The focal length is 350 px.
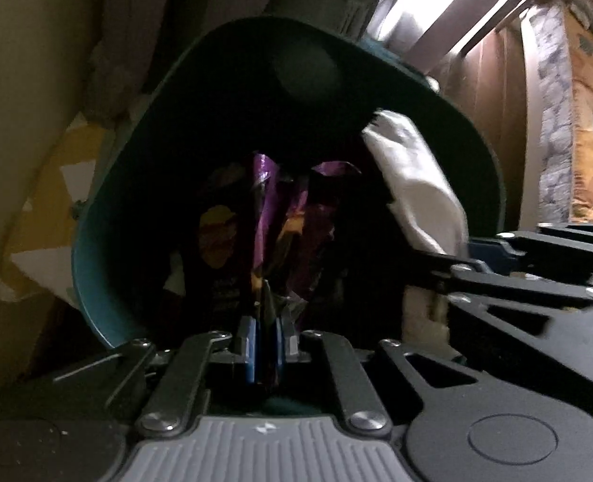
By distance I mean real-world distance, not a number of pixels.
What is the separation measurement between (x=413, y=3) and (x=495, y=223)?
1315mm

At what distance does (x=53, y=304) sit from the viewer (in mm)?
648

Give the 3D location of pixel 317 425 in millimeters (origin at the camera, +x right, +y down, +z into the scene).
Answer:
(5, 35, 63)

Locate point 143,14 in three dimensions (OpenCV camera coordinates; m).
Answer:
(-0.136, -0.209, 0.259)

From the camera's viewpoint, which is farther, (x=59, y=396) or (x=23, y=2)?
(x=23, y=2)

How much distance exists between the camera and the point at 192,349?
0.292 feet

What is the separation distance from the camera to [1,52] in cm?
21.6

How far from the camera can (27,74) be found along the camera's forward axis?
0.273 m

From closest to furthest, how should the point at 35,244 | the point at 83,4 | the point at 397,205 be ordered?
the point at 397,205
the point at 83,4
the point at 35,244

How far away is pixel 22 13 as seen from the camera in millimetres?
212

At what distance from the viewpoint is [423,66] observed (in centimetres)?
62.6

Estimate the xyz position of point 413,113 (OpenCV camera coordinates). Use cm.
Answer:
(7.7, -8.1, 21.2)

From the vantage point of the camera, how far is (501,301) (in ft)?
0.410

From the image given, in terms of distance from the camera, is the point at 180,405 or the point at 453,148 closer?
the point at 180,405

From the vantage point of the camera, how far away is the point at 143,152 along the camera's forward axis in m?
0.184

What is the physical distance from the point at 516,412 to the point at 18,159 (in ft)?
1.623

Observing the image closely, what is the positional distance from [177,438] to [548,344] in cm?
11.3

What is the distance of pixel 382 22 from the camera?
1042 millimetres

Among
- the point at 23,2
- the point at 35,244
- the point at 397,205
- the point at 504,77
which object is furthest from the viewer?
the point at 504,77

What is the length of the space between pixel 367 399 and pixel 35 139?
0.473m

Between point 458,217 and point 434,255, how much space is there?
2.5 cm

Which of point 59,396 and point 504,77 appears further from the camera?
point 504,77

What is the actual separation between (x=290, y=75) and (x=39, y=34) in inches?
11.26
